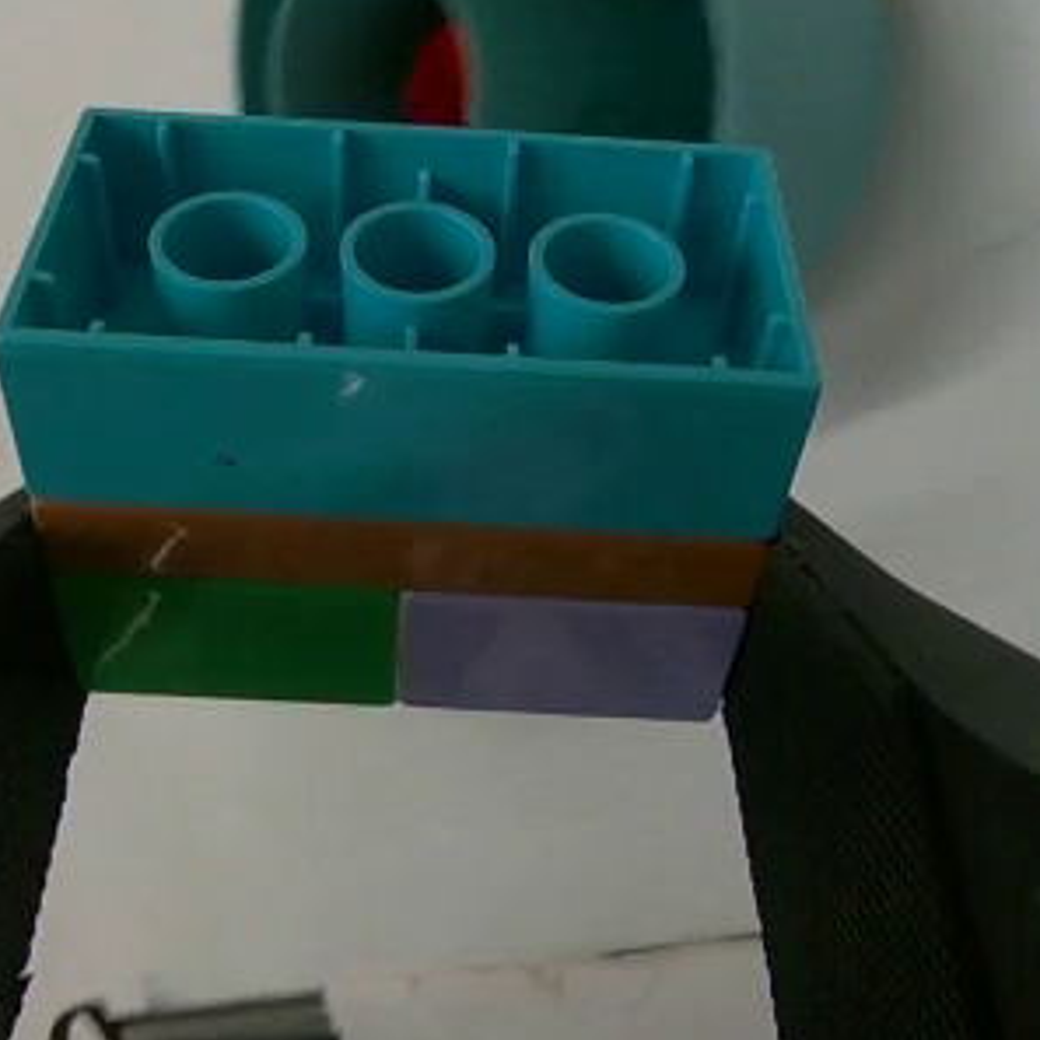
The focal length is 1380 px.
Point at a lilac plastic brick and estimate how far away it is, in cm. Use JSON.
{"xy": [474, 649], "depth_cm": 12.9}
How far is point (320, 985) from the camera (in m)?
0.577
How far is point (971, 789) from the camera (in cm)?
7.2
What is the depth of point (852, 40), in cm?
30.3
